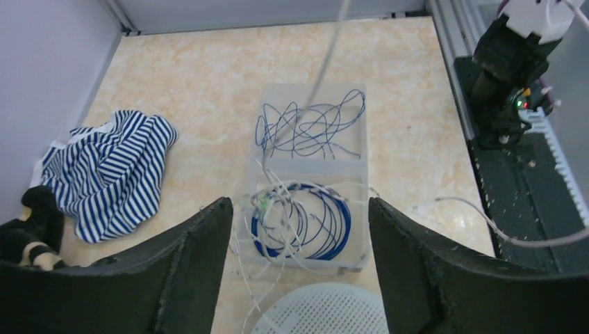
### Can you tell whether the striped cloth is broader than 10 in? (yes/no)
No

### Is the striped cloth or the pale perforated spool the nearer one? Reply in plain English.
The closer one is the pale perforated spool.

